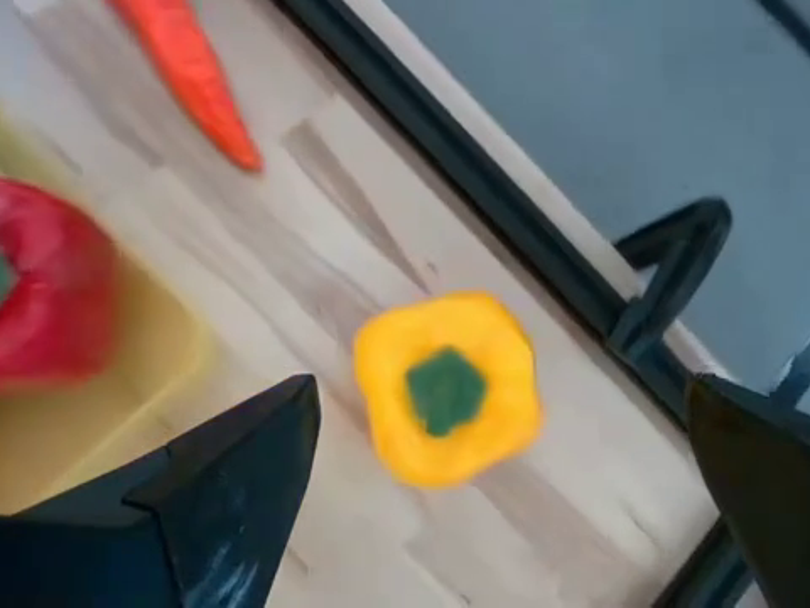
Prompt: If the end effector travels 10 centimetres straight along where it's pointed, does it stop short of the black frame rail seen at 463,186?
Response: Yep.

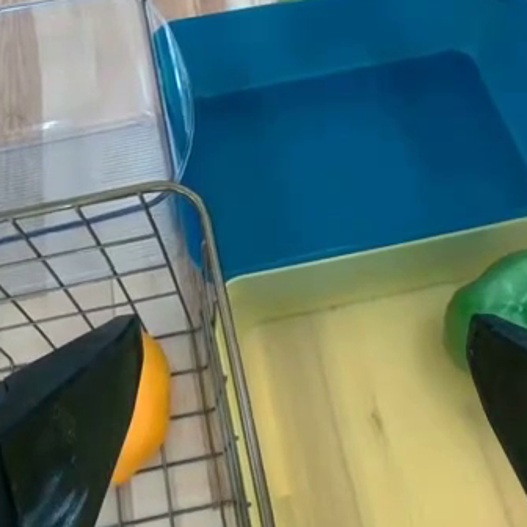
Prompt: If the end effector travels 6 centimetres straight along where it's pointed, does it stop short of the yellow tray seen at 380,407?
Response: Yep.

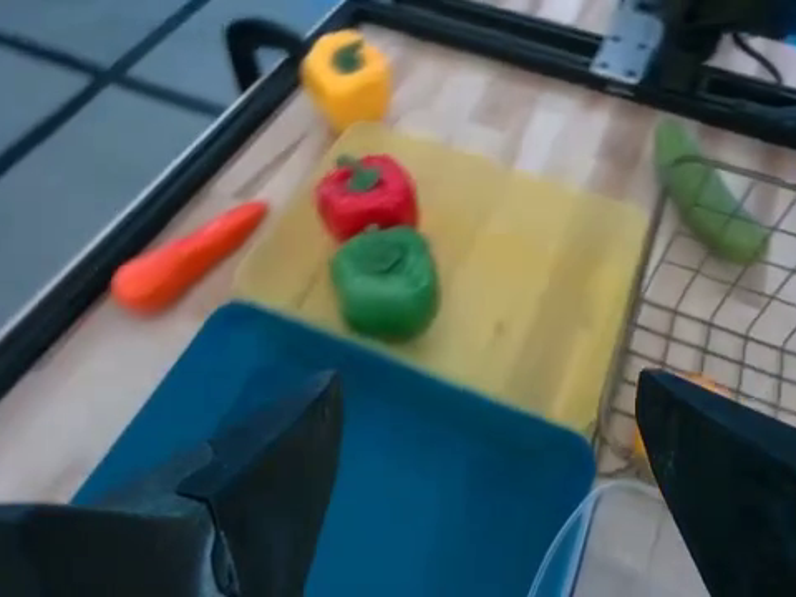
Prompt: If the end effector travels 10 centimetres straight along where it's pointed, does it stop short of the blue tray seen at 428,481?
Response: Yep.

